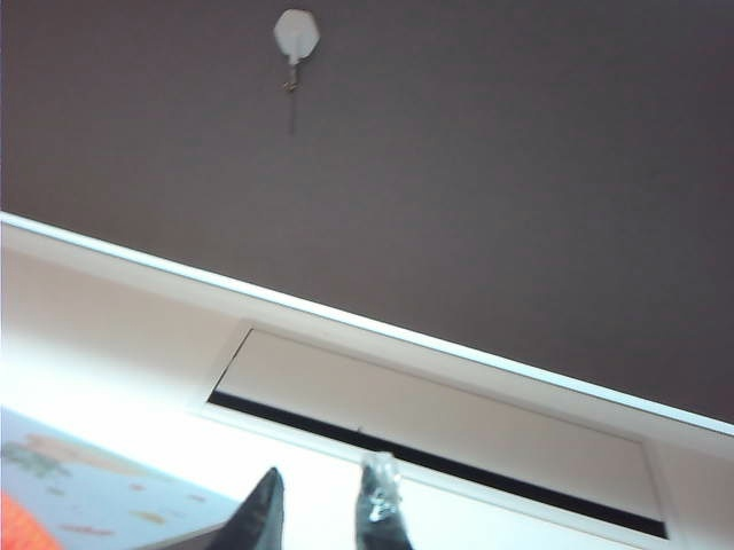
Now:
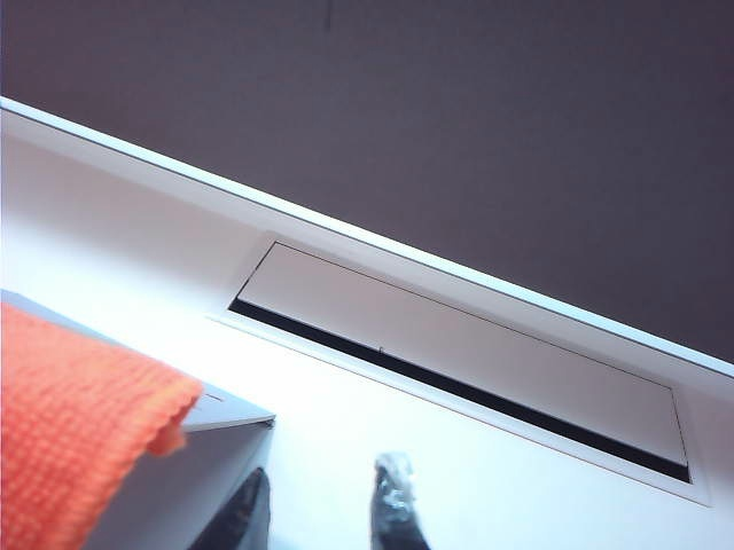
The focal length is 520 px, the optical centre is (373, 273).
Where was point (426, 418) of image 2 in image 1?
[407, 497]
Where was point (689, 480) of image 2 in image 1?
[666, 536]
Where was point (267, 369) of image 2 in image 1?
[249, 461]
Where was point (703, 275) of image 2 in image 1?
[656, 334]
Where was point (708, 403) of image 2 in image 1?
[678, 456]
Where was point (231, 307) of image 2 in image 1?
[210, 400]
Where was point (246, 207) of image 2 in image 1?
[223, 297]
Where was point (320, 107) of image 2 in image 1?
[288, 203]
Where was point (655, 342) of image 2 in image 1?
[622, 398]
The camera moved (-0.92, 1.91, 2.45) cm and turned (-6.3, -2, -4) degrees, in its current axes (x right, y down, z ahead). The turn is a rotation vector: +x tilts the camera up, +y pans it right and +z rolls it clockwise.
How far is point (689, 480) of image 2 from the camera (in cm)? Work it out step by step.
Same point in image 1: (666, 536)
Lens distortion: small
Corrected for the turn = (666, 536) rotated by (6.3, 2, 4) degrees = (658, 491)
Disparity in x = 658 - 689 = -31 px
Pixels from centre = 658 - 373 = 285 px
Depth = (focal length × move right - pixels from centre × move ahead) / disparity = (520 × (-0.92) - 285 × 2.45) / (-31) = (-478.4 - 698.25) / (-31) = -1176.65 / (-31) = 38.0 cm
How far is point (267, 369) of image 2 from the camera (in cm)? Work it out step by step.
Same point in image 1: (249, 461)
Lens distortion: small
Corrected for the turn = (249, 461) rotated by (6.3, 2, 4) degrees = (261, 389)
Disparity in y = 389 - 369 = 20 px
Pixels from centre = 389 - 273 = 116 px
Depth = (focal length × move down - pixels from centre × move ahead) / disparity = (520 × 1.91 - 116 × 2.45) / 20 = (993.2 - 284.2) / 20 = 709 / 20 = 35.5 cm
